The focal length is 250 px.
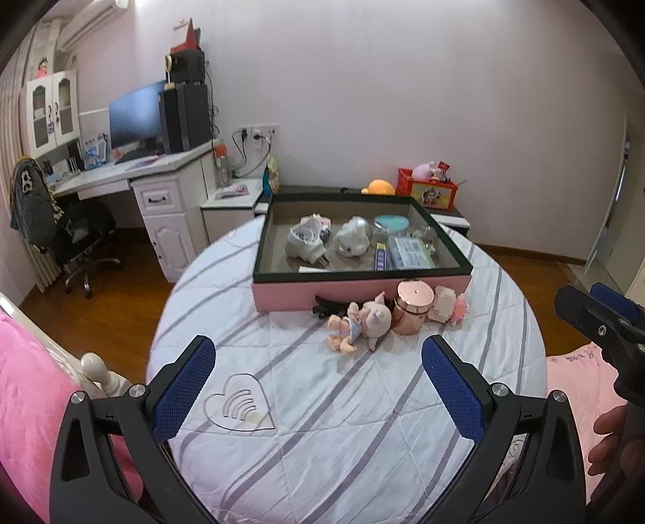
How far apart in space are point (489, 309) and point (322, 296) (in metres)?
0.246

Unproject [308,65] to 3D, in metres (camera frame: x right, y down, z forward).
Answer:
(-0.045, -1.105, 1.042)

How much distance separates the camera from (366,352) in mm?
251

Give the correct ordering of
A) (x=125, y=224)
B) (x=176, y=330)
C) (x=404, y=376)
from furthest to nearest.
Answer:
(x=125, y=224), (x=176, y=330), (x=404, y=376)

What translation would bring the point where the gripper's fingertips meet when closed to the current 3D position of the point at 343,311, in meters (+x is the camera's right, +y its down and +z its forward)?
(0.032, 0.020, 0.160)

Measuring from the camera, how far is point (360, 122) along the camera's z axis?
124.2cm

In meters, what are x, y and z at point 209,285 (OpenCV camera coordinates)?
(-0.149, 0.027, 0.323)

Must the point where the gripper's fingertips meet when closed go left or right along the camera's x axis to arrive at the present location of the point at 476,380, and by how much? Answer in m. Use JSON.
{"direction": "right", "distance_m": 0.057}

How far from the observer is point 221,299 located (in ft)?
0.994

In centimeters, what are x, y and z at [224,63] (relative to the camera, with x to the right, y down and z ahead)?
(-53.7, -117.5, 101.2)

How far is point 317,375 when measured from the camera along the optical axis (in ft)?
0.747

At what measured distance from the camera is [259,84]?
1.114 meters

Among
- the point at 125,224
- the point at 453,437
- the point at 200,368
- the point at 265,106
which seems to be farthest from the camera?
the point at 125,224

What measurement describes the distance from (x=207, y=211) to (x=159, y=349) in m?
1.111

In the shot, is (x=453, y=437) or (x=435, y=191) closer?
(x=453, y=437)

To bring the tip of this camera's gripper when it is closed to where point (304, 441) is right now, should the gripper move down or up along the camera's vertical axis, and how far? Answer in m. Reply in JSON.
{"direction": "down", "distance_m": 0.115}

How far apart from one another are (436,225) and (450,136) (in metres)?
1.294

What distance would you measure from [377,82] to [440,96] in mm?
396

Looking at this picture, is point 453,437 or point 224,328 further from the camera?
point 224,328

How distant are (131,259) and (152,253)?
18.6 centimetres

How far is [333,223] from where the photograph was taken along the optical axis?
46.2 centimetres

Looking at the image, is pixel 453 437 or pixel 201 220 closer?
pixel 453 437

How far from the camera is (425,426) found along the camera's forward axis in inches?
7.02

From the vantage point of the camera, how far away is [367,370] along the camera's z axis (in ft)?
0.765

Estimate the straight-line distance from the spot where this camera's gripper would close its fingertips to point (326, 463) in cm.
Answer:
13.1

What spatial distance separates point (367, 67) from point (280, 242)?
4.195ft

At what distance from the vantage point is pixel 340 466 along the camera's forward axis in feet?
0.505
